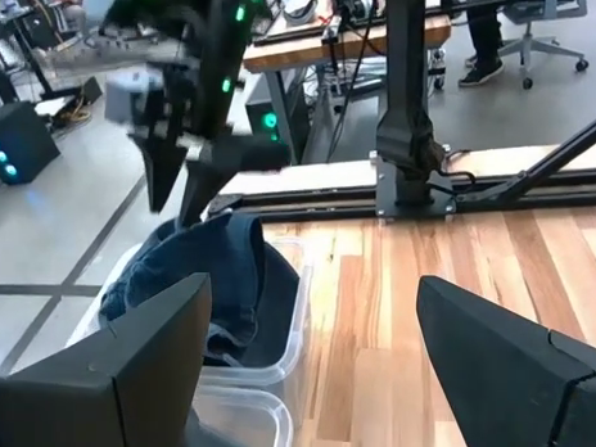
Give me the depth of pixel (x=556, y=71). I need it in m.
2.922 m.
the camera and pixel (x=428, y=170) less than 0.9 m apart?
Yes.
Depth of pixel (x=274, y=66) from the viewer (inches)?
65.6 in.
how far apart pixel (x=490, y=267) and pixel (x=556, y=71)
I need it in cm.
298.1 cm.
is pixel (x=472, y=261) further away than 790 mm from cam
No.
